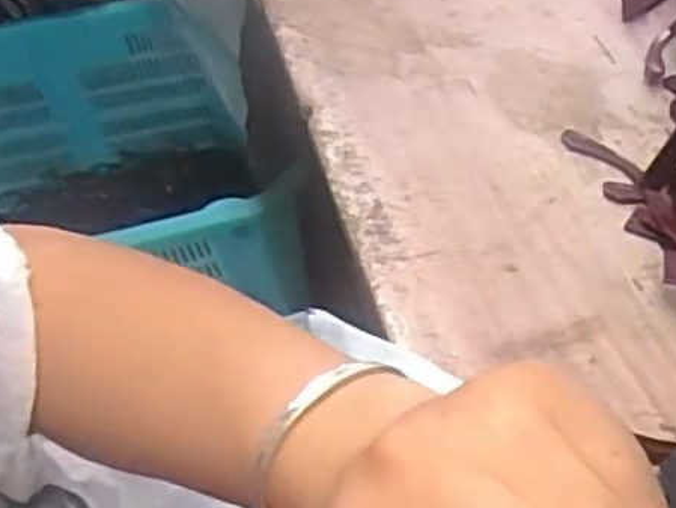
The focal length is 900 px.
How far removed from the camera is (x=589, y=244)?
494mm

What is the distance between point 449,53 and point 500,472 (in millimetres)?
472

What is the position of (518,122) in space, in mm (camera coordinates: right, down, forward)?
(115, -83, 562)

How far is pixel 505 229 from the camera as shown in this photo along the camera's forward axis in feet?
1.671

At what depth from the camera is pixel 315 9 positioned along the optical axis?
0.656m

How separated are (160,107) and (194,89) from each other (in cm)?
6.4

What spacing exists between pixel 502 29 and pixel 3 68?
3.397 feet

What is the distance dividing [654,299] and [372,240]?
0.527ft

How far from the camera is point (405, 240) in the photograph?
51.5 cm

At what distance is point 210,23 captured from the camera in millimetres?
1280

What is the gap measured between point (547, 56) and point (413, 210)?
166 millimetres

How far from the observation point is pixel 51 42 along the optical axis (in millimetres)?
1437

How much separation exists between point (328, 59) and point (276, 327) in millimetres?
334

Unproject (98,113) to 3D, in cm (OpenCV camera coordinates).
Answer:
(-36.8, -22.4, 148.2)

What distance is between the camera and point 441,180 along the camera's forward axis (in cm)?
53.9

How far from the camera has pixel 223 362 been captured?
0.312 m

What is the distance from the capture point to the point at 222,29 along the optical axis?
4.190 ft

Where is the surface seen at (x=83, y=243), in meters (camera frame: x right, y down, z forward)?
(-0.100, -0.006, 0.387)
